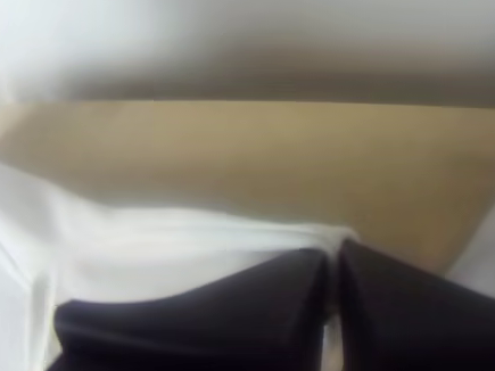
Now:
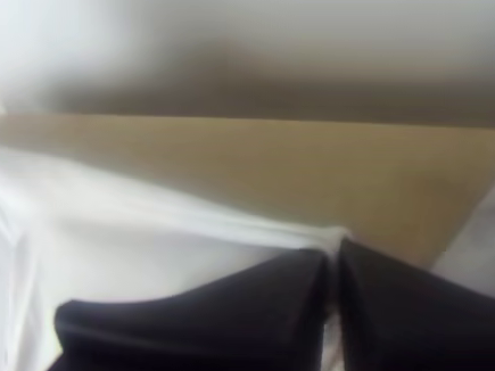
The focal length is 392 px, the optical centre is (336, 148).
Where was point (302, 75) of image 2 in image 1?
[323, 61]
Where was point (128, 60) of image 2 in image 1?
[146, 49]
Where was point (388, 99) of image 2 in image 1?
[407, 84]
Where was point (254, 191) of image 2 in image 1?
[293, 170]
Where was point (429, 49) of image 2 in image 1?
[448, 36]
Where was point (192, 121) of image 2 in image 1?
[225, 105]
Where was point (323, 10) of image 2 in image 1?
out of view
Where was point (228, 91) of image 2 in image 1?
[248, 78]
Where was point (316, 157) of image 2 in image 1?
[352, 137]
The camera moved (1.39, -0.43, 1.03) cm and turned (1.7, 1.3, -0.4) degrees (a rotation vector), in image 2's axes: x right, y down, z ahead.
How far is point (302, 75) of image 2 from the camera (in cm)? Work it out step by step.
Match in image 1: (323, 61)
Lens distortion: small
Without the rotation = (323, 61) rotated by (-1.7, -1.3, 0.4) degrees = (315, 73)
Disparity in x = 315 - 302 = 13 px
Pixels from centre = 315 - 336 = -21 px
Depth = (focal length * move right - pixels from centre * move ahead) / disparity = (392 * 1.39 - (-21) * 1.03) / 13 = (544.88 - (-21.63)) / 13 = 566.51 / 13 = 43.6 cm
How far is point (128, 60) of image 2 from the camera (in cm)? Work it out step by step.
Match in image 1: (146, 49)
Lens distortion: too large to triangulate
Estimated depth ~ 50.9 cm
